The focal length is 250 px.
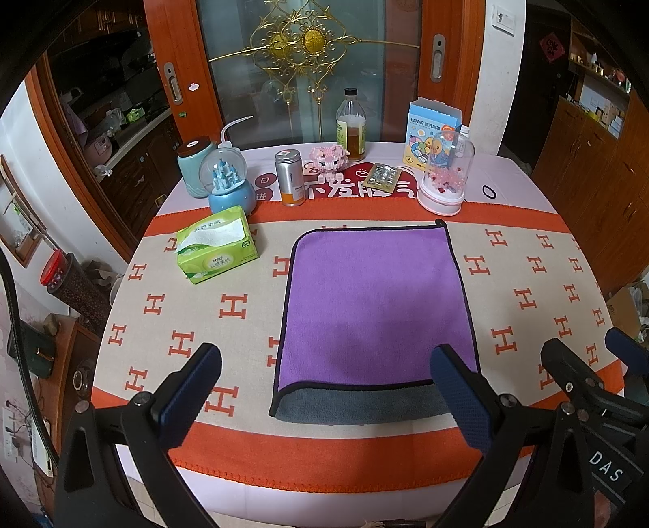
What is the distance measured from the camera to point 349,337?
33.9 cm

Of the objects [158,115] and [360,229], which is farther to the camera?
[158,115]

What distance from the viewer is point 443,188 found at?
0.453m

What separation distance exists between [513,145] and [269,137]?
3.096 metres

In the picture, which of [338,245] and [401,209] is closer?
[338,245]

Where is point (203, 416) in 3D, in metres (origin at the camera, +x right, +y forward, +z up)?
(-0.167, 0.280, -0.198)

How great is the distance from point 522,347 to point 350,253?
34.4cm

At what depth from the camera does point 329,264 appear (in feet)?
1.347

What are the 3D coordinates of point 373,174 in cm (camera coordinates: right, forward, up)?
(12.1, 55.9, 24.2)

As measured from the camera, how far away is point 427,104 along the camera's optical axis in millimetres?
447

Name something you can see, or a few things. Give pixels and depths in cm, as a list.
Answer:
- green tissue pack (217, 247): 37.4 cm
- H-patterned tablecloth (527, 292): 35.6 cm
- purple towel (375, 302): 36.7 cm

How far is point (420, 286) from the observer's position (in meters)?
0.378

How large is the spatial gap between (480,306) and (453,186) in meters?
0.248

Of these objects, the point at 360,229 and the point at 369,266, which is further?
the point at 360,229

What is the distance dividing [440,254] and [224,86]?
2.422ft

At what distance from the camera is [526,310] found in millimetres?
337

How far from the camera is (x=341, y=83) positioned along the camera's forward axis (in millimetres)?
571

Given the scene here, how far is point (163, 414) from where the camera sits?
61 millimetres
